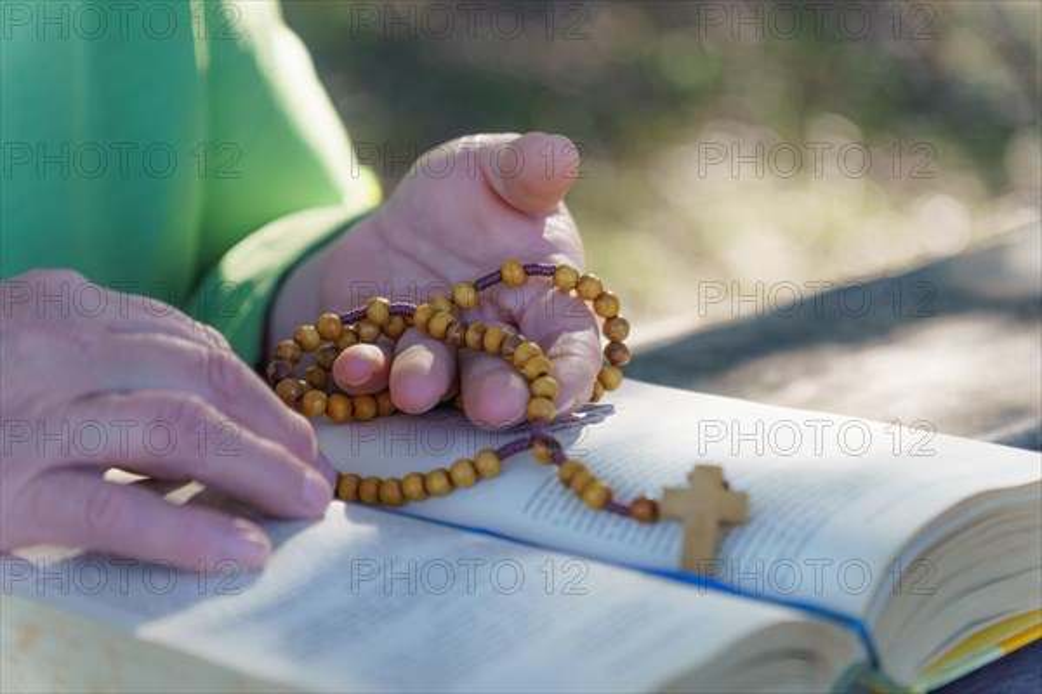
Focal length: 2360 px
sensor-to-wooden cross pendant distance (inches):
29.0
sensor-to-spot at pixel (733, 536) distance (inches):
29.1
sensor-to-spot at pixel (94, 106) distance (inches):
38.4
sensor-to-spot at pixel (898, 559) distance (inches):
28.3
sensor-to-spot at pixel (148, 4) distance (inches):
38.4
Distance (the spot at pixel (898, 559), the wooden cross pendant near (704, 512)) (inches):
2.4
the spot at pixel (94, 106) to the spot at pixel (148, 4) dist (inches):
1.9
